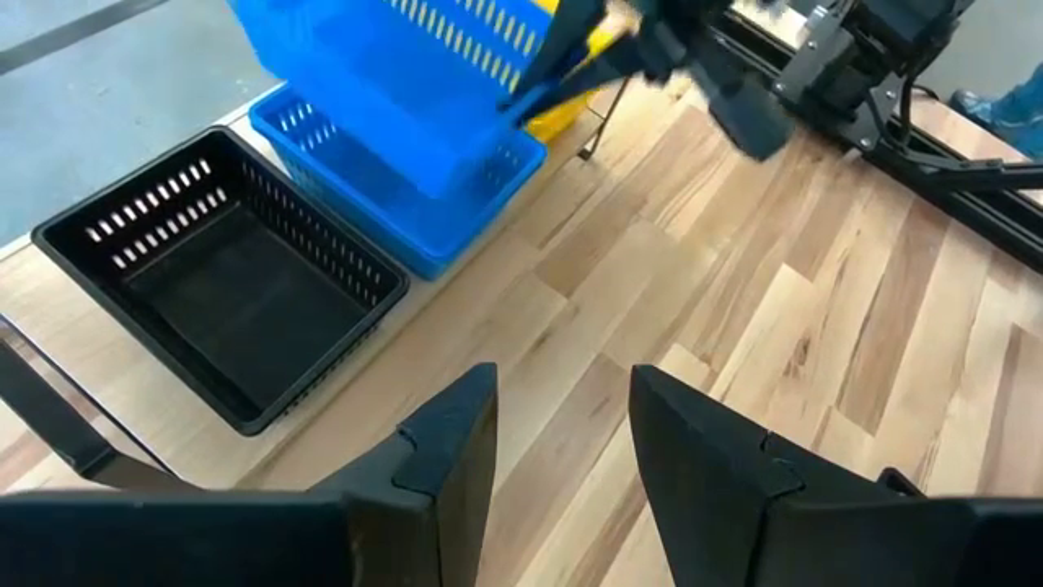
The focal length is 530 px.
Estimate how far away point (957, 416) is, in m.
0.460
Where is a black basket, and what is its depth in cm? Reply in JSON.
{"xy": [237, 278], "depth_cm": 35.6}
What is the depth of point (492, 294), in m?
0.419
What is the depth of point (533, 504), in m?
0.356
